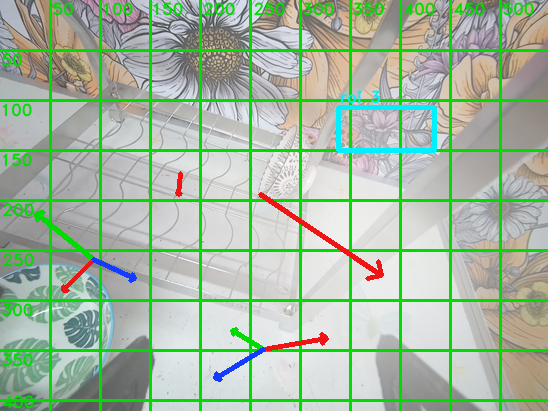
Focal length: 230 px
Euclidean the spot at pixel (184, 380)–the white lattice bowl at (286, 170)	10.1 inches
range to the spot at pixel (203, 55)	16.1 inches
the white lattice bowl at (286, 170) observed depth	11.8 inches
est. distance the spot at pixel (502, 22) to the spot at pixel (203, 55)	17.4 inches
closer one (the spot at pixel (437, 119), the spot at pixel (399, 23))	the spot at pixel (399, 23)
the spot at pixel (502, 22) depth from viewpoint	13.5 inches
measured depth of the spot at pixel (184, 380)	9.5 inches
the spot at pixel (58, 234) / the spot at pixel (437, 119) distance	25.2 inches
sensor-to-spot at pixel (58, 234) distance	11.7 inches
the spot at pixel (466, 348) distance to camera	13.4 inches
